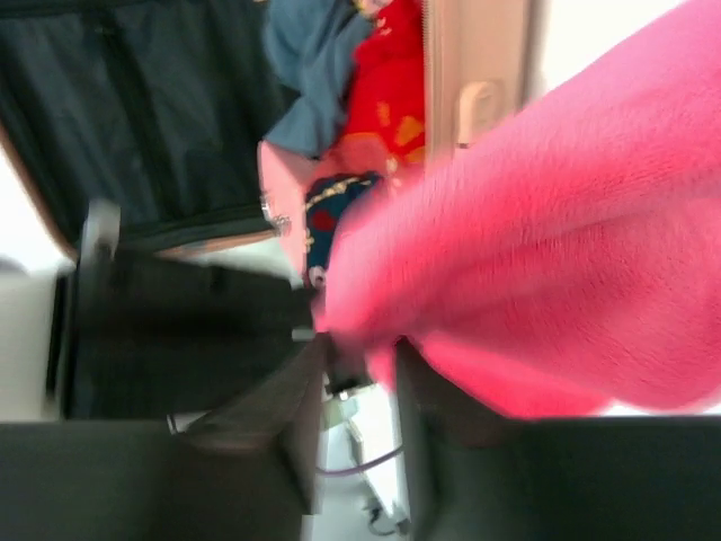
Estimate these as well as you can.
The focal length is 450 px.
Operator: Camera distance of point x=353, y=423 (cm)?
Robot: The camera depth at point x=353, y=423 is 111.9 centimeters.
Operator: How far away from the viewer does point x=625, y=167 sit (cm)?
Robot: The distance between the lens and point x=625, y=167 is 10.4 centimeters.
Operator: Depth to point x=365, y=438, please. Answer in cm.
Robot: The photo places point x=365, y=438 at a depth of 106.0 centimeters.
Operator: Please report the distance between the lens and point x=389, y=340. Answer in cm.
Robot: Along the camera's viewing axis, point x=389, y=340 is 14.5 centimeters out.
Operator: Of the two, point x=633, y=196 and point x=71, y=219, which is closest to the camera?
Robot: Of the two, point x=633, y=196 and point x=71, y=219, the one nearest the camera is point x=633, y=196.
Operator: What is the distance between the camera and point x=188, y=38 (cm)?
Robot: The camera sees point x=188, y=38 at a depth of 61.7 centimeters.
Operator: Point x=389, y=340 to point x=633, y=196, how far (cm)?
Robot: From point x=389, y=340 to point x=633, y=196 it is 8.0 centimeters.
